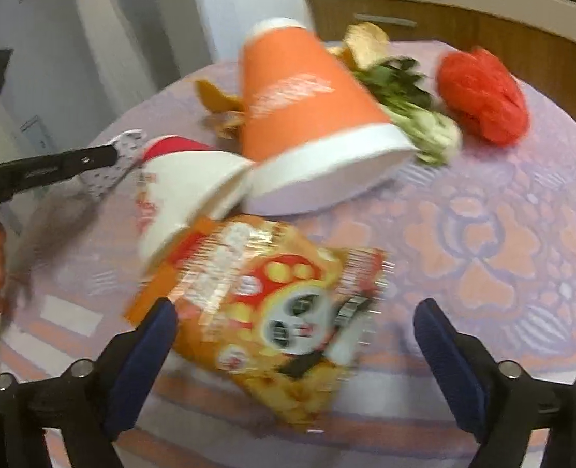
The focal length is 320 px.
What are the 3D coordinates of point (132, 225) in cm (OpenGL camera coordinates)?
(-11.7, 0.5, -22.0)

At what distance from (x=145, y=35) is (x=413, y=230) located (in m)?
0.880

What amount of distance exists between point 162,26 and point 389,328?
927mm

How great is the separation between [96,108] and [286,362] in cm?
198.7

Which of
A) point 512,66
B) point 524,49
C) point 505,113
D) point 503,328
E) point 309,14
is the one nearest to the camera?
point 503,328

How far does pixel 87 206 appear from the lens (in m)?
0.254

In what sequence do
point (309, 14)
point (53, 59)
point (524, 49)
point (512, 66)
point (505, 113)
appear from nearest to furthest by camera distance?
1. point (505, 113)
2. point (524, 49)
3. point (512, 66)
4. point (309, 14)
5. point (53, 59)

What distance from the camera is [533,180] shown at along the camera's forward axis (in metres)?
0.165

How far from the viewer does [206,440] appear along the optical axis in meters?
0.111

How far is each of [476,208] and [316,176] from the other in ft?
0.327

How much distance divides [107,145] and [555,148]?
0.371m

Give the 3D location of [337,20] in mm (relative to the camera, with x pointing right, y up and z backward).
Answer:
(101, 442, -547)

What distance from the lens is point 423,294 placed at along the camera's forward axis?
0.138 m

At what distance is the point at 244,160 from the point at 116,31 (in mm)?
800

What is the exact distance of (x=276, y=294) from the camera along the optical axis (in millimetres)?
138

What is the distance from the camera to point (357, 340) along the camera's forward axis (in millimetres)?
119

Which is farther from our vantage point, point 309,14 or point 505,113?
point 309,14

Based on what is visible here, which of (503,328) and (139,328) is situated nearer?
(139,328)

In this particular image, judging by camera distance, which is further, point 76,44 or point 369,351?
point 76,44

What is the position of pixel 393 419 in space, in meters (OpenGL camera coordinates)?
(0.040, -0.073, -0.104)

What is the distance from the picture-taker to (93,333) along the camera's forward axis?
0.160 m

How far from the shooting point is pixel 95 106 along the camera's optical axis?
60.20 inches

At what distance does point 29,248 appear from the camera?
233 mm
